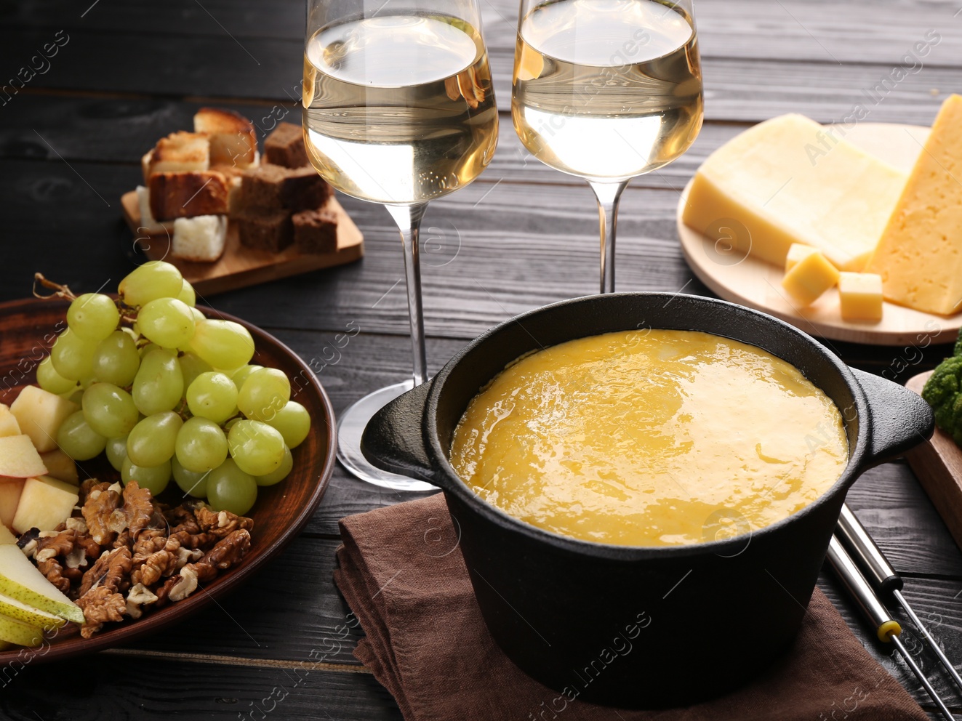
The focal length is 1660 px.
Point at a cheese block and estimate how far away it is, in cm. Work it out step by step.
Pixel: (795, 191)
Edge pixels: (692, 184), (895, 198)
Span in the image = √((895 - 692)² + (198 - 184)²) = 203 px
Physical span ≈ 11.5 cm
Depth = focal length × physical span / span in the image = 1660 × 11.5 / 203 = 94.0 cm
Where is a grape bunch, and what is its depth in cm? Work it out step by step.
Pixel: (171, 395)
Edge pixels: (69, 320), (285, 473)
Span in the image = √((285 - 69)² + (473 - 320)²) = 265 px
Physical span ≈ 11.8 cm
Depth = focal length × physical span / span in the image = 1660 × 11.8 / 265 = 73.9 cm
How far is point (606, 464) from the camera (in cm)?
65.7
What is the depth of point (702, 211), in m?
0.926
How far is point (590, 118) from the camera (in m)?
0.729
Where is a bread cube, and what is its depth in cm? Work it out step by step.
Pixel: (187, 194)
Edge pixels: (149, 197), (226, 192)
Span in the image = √((226 - 149)² + (197 - 192)²) = 77 px
Physical span ≈ 4.2 cm
Depth = focal length × physical span / span in the image = 1660 × 4.2 / 77 = 90.5 cm
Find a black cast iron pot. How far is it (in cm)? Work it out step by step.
Pixel: (637, 586)
Edge pixels: (366, 456), (925, 437)
Span in the image = √((925 - 366)² + (456 - 437)²) = 559 px
Physical span ≈ 21.5 cm
Depth = focal length × physical span / span in the image = 1660 × 21.5 / 559 = 63.8 cm
